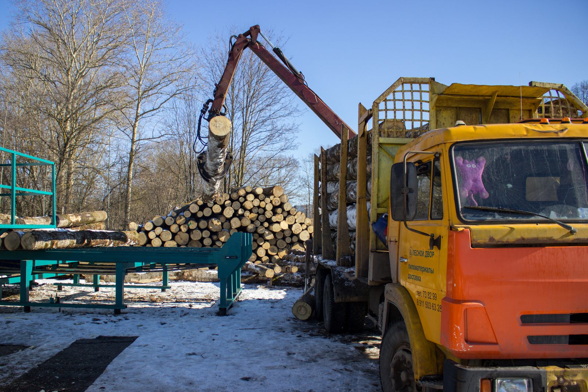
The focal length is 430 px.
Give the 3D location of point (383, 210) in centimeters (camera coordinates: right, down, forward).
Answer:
(94, 15, 448)

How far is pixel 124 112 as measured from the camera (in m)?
20.9

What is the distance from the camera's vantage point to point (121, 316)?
7.40 m

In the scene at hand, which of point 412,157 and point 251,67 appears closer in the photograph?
point 412,157

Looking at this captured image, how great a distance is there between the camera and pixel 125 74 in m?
20.8

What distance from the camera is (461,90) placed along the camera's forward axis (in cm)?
434

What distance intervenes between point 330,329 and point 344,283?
966mm

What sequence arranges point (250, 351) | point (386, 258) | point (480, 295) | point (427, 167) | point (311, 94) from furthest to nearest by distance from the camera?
point (311, 94) → point (250, 351) → point (386, 258) → point (427, 167) → point (480, 295)

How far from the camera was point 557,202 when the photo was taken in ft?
9.23

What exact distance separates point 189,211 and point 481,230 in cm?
1210

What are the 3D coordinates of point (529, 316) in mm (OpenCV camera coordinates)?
(1431, 736, 2594)

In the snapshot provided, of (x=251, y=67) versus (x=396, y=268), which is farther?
(x=251, y=67)

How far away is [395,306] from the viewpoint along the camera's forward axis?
3.53 metres

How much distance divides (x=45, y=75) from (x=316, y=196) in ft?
54.9

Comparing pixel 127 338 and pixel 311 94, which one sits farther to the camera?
pixel 311 94

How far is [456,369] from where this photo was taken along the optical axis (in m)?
2.50

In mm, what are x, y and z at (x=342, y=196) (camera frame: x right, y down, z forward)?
(698, 0, 6152)

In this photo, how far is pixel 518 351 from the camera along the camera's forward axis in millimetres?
2547

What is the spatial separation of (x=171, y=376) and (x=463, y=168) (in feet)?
11.9

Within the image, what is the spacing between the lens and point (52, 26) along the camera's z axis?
19688mm

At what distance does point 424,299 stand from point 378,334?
370 centimetres

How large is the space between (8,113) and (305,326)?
2310 centimetres

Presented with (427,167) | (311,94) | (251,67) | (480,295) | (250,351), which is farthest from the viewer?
(251,67)
